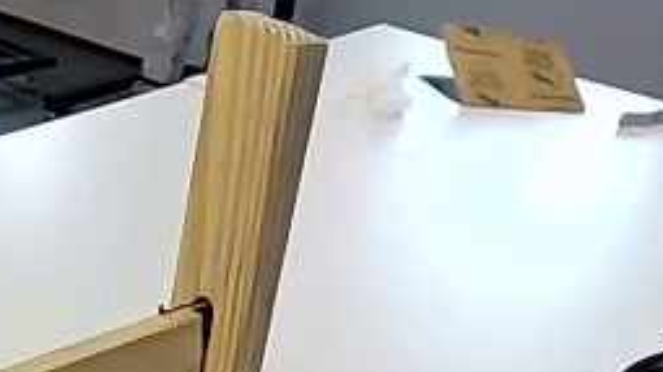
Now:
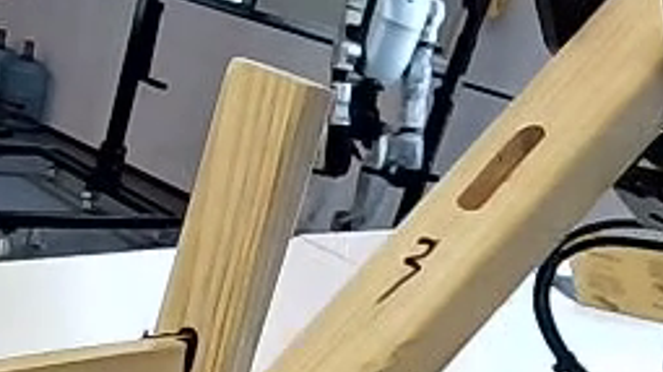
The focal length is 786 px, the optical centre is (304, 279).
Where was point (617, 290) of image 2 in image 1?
[497, 84]
